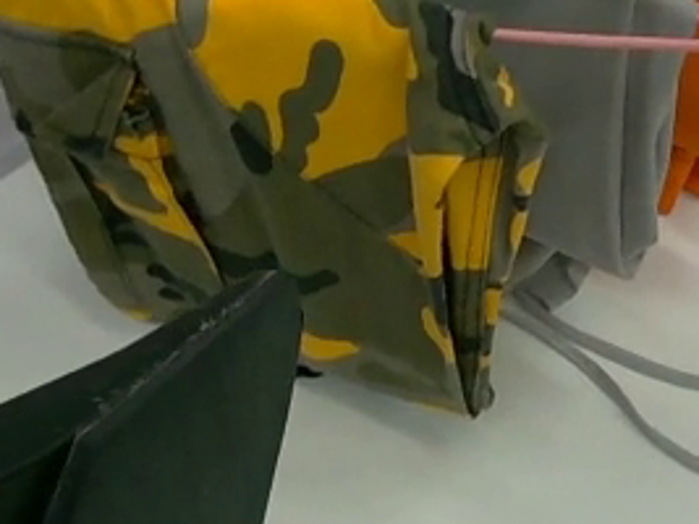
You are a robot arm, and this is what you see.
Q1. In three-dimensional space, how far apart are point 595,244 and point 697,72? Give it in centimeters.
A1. around 12.8 cm

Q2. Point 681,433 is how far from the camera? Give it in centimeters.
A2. around 58.5 cm

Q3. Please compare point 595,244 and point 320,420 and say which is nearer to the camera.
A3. point 595,244

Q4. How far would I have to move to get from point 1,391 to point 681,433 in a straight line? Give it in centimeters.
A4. around 39.8 cm

